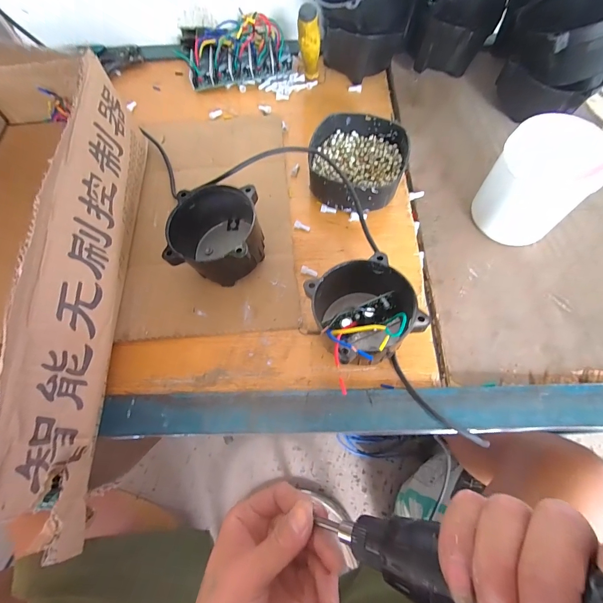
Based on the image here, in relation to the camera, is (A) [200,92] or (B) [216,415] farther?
(A) [200,92]

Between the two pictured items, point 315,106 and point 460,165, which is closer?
point 460,165

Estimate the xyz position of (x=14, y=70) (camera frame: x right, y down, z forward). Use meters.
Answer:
(-0.325, -0.261, 0.374)

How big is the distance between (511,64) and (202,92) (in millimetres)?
450

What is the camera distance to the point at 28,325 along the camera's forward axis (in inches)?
9.79

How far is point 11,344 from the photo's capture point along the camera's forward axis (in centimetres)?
23.5

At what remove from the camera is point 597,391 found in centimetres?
32.9

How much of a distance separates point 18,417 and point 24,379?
2.6 centimetres

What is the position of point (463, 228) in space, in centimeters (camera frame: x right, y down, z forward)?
(20.4, -9.2, 41.5)

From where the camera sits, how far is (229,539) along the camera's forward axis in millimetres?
246

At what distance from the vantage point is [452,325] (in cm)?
37.0

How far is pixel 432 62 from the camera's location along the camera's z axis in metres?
0.502

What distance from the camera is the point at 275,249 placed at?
403mm

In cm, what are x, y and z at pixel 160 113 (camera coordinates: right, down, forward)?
(-22.3, -29.8, 52.2)

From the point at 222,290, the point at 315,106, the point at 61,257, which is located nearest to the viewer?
the point at 61,257

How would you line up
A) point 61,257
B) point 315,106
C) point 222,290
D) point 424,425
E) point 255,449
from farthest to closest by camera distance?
point 255,449 > point 315,106 > point 222,290 > point 424,425 > point 61,257

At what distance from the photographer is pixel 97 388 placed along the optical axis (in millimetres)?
297

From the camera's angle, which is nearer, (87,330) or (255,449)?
(87,330)

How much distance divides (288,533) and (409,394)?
0.172 meters

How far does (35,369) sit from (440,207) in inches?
17.93

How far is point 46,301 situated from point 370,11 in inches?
20.05

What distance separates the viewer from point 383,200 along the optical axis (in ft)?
1.309

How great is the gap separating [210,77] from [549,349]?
23.76 inches
